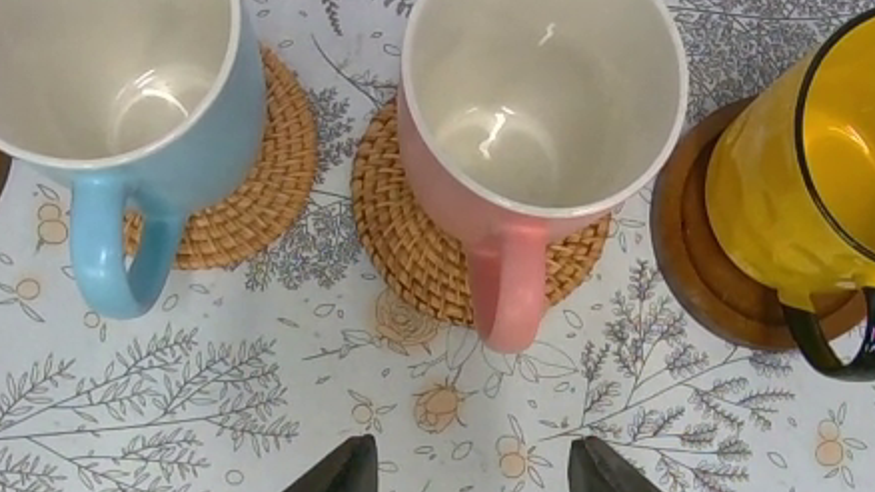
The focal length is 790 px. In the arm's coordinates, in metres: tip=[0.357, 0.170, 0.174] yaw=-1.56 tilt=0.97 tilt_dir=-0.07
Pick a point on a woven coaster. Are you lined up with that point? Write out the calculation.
Woven coaster: at (236, 229)
Going straight down, the gripper lands at: (429, 443)
Gap right in the image ≈ -0.076 m
Gap up in the image ≈ 0.083 m
Image right, in the arm's axes = (cos(yaw), sin(yaw)) = (cos(-1.56), sin(-1.56)) = (0.011, -1.000)
Image up, in the arm's axes = (-sin(yaw), cos(yaw)) = (1.000, 0.011)
Move = gap right × image right + gap up × image up = -0.076 × (0.011, -1.000) + 0.083 × (1.000, 0.011) = (0.082, 0.077) m
New position = tip + move = (0.357, 0.170) + (0.082, 0.077) = (0.439, 0.247) m
Distance to move = √(0.082² + 0.077²) = 0.112 m
Lined up (within 0.02 m)? 0.112 ≥ 0.02, so no
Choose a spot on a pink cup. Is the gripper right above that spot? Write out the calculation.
Pink cup: at (542, 99)
Going straight down, the gripper lands at: (429, 443)
Gap right in the image ≈ 0.040 m
Gap up in the image ≈ 0.130 m
Image right, in the arm's axes = (cos(yaw), sin(yaw)) = (cos(-1.56), sin(-1.56)) = (0.011, -1.000)
Image up, in the arm's axes = (-sin(yaw), cos(yaw)) = (1.000, 0.011)
Move = gap right × image right + gap up × image up = 0.040 × (0.011, -1.000) + 0.130 × (1.000, 0.011) = (0.130, -0.039) m
New position = tip + move = (0.357, 0.170) + (0.130, -0.039) = (0.487, 0.131) m
Distance to move = √(0.130² + (-0.039)²) = 0.136 m
Lined up (within 0.02 m)? 0.136 ≥ 0.02, so no
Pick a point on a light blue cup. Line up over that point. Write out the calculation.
Light blue cup: at (84, 39)
Going straight down, the gripper lands at: (429, 443)
Gap right in the image ≈ -0.119 m
Gap up in the image ≈ 0.136 m
Image right, in the arm's axes = (cos(yaw), sin(yaw)) = (cos(-1.56), sin(-1.56)) = (0.011, -1.000)
Image up, in the arm's axes = (-sin(yaw), cos(yaw)) = (1.000, 0.011)
Move = gap right × image right + gap up × image up = -0.119 × (0.011, -1.000) + 0.136 × (1.000, 0.011) = (0.135, 0.120) m
New position = tip + move = (0.357, 0.170) + (0.135, 0.120) = (0.492, 0.290) m
Distance to move = √(0.135² + 0.120²) = 0.181 m
Lined up already (within 0.02 m)? 0.181 ≥ 0.02, so no
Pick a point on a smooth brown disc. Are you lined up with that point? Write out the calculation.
Smooth brown disc: at (716, 291)
Going straight down, the gripper lands at: (429, 443)
Gap right in the image ≈ 0.118 m
Gap up in the image ≈ 0.062 m
Image right, in the arm's axes = (cos(yaw), sin(yaw)) = (cos(-1.56), sin(-1.56)) = (0.011, -1.000)
Image up, in the arm's axes = (-sin(yaw), cos(yaw)) = (1.000, 0.011)
Move = gap right × image right + gap up × image up = 0.118 × (0.011, -1.000) + 0.062 × (1.000, 0.011) = (0.063, -0.117) m
New position = tip + move = (0.357, 0.170) + (0.063, -0.117) = (0.420, 0.053) m
Distance to move = √(0.063² + (-0.117)²) = 0.133 m
Lined up (within 0.02 m)? 0.133 ≥ 0.02, so no
